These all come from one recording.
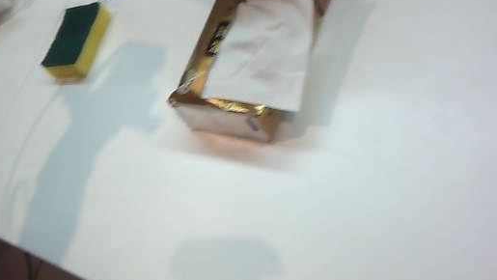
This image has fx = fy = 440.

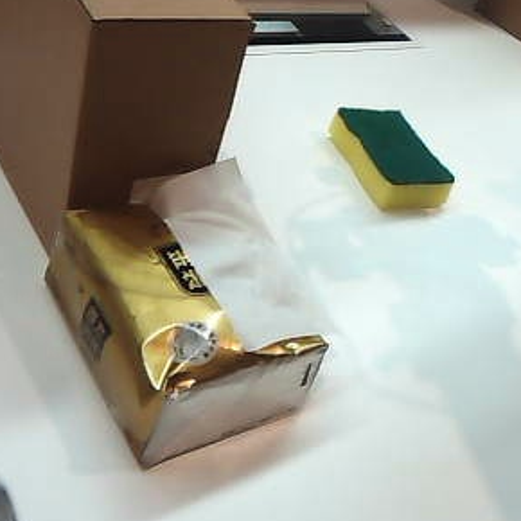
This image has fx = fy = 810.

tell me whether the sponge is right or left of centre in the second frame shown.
right

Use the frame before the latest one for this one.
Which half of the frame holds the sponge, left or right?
left

